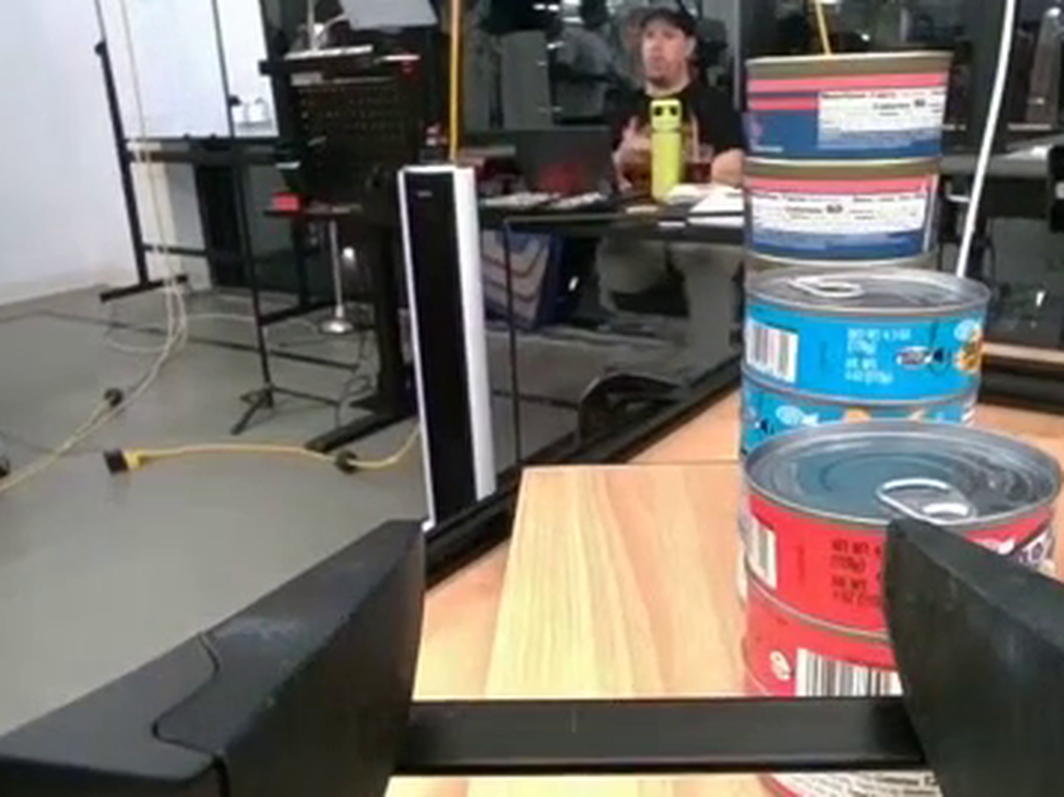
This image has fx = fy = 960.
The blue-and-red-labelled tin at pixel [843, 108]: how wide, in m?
approx. 0.039 metres
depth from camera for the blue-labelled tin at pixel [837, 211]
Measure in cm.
approx. 39.7 centimetres
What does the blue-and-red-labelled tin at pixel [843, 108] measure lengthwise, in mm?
approx. 79 millimetres
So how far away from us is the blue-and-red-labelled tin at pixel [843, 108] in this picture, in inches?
approx. 15.0 inches
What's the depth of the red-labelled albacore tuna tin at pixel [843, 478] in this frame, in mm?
approx. 275 millimetres
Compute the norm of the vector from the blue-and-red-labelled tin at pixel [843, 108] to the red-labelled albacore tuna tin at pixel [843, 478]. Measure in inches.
approx. 7.0 inches
